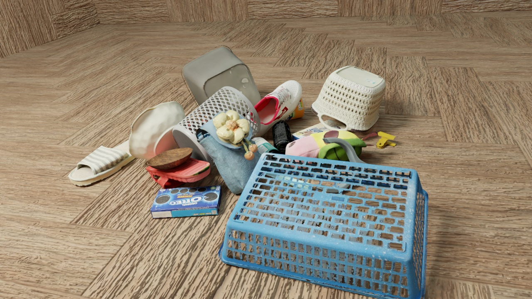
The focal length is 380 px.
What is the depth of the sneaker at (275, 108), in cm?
112.1
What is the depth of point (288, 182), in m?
0.92
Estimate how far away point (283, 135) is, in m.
1.04
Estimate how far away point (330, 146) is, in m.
0.92
